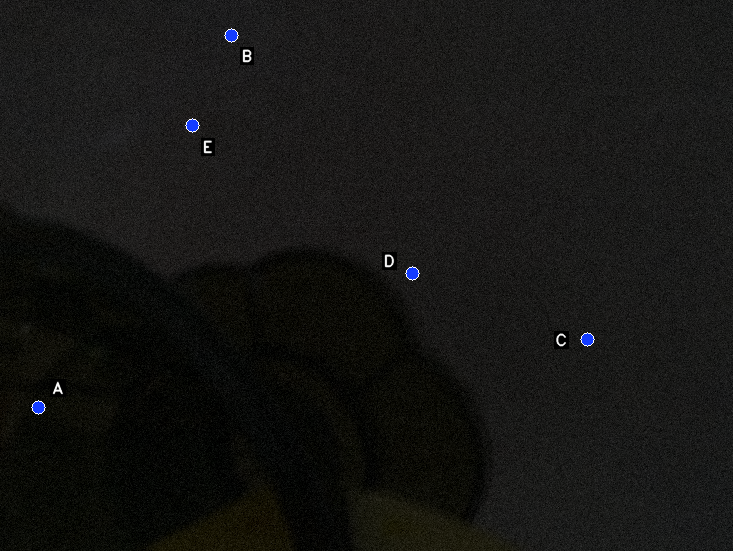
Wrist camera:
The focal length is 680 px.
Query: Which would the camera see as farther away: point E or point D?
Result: point E
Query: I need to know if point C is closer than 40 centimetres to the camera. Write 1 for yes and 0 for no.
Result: 1
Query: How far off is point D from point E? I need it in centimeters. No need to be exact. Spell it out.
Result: eleven centimetres
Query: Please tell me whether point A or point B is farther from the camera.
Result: point B
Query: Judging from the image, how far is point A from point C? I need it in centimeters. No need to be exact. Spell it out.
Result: sixteen centimetres
